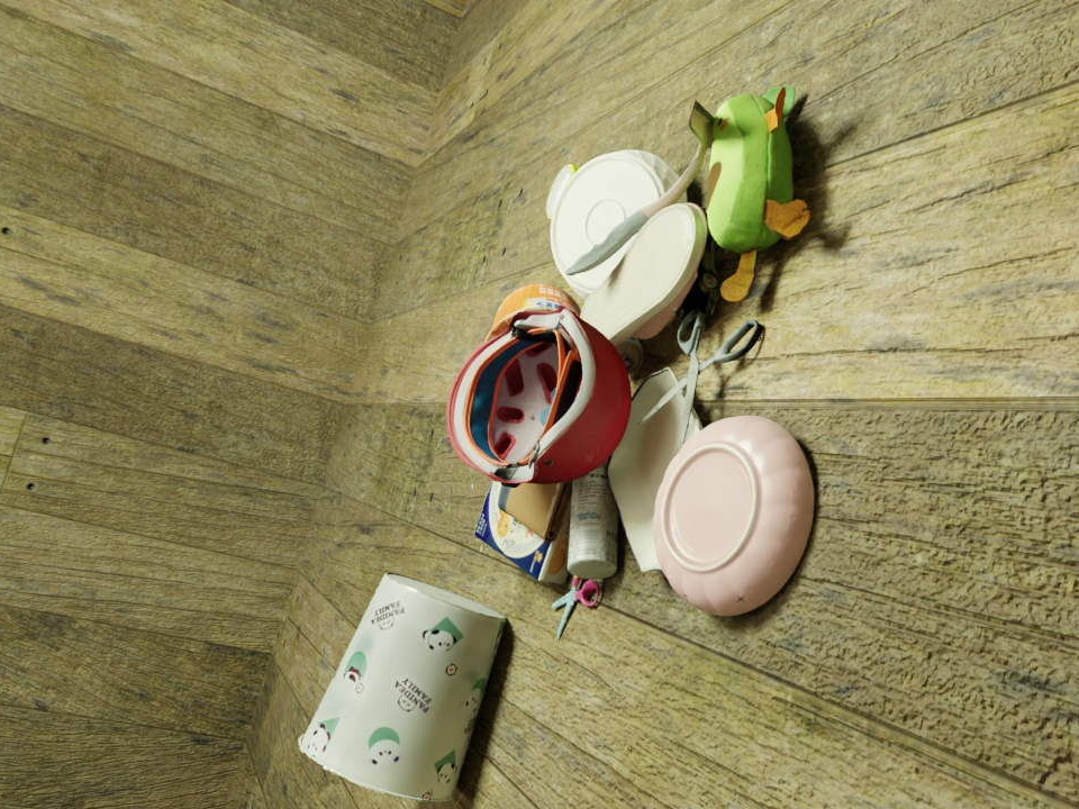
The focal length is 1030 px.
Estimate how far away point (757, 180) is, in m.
1.047
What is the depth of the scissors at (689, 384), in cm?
110.6
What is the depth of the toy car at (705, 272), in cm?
120.7
